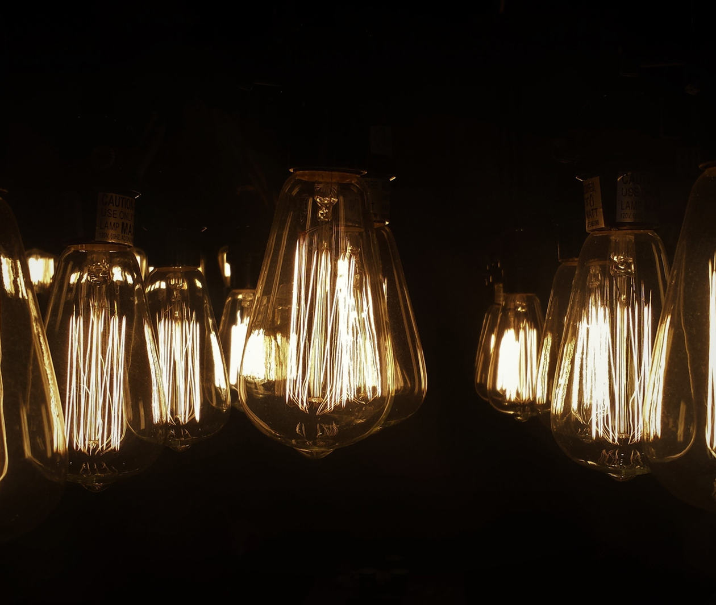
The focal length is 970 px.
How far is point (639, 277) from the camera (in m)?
0.45
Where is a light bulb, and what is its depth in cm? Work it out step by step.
Pixel: (105, 354)
Edge pixels: (99, 195), (113, 481)
Size in the image = √((113 - 99)² + (481 - 195)²) = 286 px
Actual size ≈ 13.1 cm
Distance = focal length · actual size / size in the image = 970 · 13.1 / 286 = 44.4 cm
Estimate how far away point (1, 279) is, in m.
0.37
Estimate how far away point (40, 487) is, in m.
0.36
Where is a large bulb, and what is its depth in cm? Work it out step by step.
Pixel: (319, 321)
Edge pixels: (314, 456), (325, 170)
Size in the image = √((325 - 314)² + (456 - 170)²) = 286 px
Actual size ≈ 12.0 cm
Distance = focal length · actual size / size in the image = 970 · 12.0 / 286 = 40.7 cm
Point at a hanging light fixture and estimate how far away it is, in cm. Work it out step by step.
Pixel: (611, 332)
Edge pixels: (598, 469), (628, 173)
Size in the image = √((628 - 598)² + (469 - 173)²) = 298 px
Actual size ≈ 13.7 cm
Distance = focal length · actual size / size in the image = 970 · 13.7 / 298 = 44.6 cm
